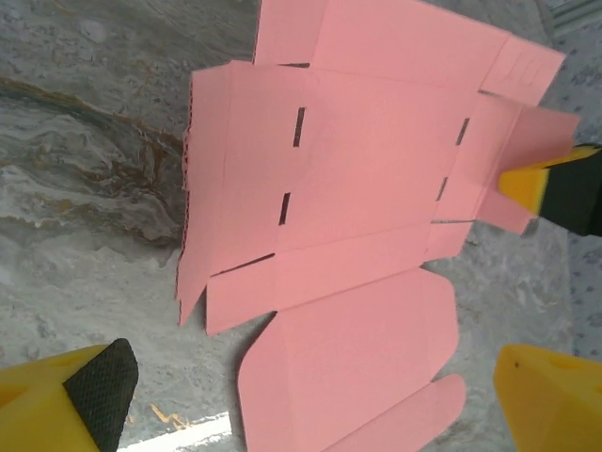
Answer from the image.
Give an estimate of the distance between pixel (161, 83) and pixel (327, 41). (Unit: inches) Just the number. 3.5
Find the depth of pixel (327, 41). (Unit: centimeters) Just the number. 16.9
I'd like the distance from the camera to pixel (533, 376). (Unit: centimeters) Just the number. 7.7
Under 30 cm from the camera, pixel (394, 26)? yes
